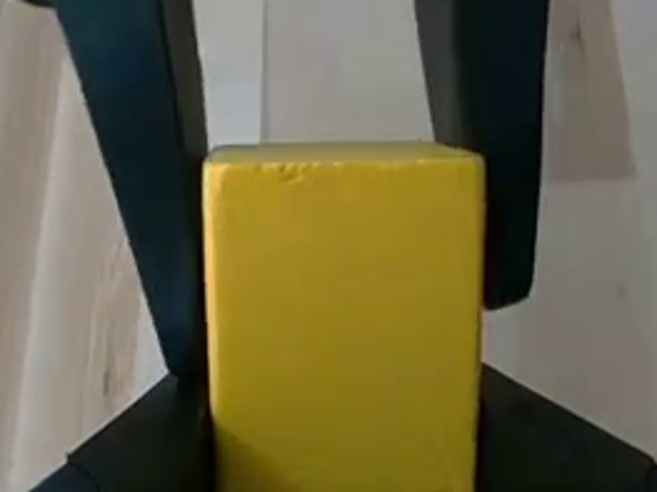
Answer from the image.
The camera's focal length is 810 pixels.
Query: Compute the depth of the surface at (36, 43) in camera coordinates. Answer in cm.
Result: 34.8 centimeters
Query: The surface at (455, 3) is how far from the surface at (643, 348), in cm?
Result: 20.1 centimeters
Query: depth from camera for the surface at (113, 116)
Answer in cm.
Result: 9.4 centimeters
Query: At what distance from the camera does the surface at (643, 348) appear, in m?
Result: 0.268 meters
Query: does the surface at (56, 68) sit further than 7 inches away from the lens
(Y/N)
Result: Y
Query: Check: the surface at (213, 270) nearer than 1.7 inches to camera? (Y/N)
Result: N
